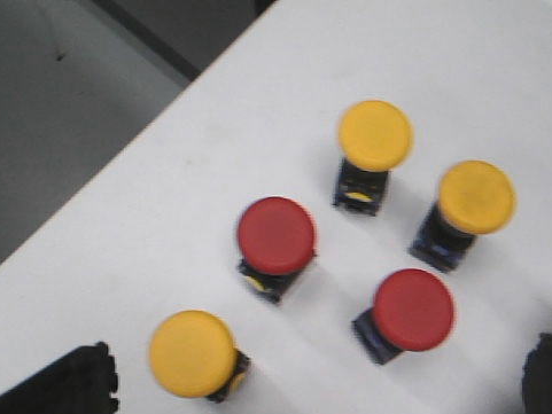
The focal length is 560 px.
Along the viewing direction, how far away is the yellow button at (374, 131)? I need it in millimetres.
Around 280 millimetres.

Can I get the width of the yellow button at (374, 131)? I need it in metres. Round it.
Around 0.04 metres.

